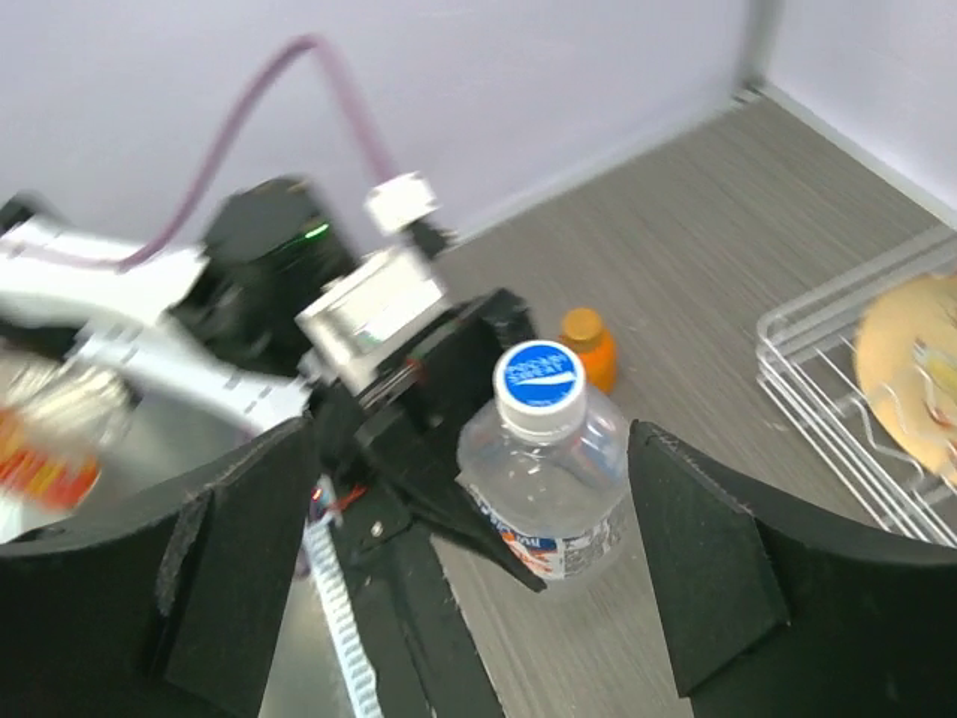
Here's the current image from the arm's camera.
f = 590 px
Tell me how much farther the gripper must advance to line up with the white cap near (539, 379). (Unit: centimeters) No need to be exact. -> 3
